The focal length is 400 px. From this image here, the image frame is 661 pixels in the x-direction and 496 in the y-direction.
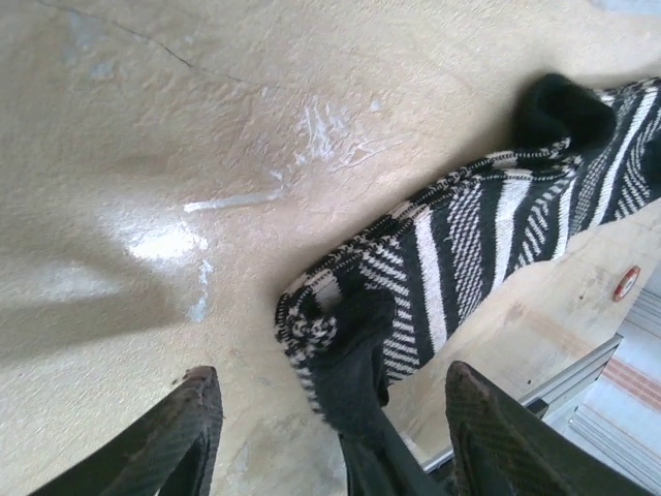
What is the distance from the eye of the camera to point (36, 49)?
6.6cm

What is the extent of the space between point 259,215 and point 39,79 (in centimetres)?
5.4

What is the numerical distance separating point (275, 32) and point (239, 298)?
70 millimetres

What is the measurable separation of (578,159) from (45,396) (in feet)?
0.61

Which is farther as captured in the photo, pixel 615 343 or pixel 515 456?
pixel 615 343

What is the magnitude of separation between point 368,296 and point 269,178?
0.162ft

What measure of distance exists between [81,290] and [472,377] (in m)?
0.09

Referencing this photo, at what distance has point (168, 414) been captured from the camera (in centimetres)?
7.1

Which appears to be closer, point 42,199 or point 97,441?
point 42,199

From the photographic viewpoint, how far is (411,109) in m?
0.12

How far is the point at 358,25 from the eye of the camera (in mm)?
99

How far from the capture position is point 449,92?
0.420ft

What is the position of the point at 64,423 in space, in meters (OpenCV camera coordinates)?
(-0.067, 0.045, 0.102)

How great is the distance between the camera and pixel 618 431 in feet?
1.82

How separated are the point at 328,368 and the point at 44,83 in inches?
3.64

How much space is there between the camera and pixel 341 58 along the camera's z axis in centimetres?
10.0

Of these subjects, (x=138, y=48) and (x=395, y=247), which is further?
(x=395, y=247)

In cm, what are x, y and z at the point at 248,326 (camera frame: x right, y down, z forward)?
(-2.4, 2.5, 12.4)

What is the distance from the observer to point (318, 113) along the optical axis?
0.10 m

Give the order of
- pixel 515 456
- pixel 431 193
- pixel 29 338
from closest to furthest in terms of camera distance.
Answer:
pixel 515 456
pixel 29 338
pixel 431 193

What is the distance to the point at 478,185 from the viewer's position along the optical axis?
13.9 centimetres

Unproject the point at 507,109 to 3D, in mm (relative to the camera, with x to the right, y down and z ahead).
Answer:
(68, -51, 150)

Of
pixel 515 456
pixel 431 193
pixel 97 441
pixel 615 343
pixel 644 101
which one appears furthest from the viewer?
pixel 615 343
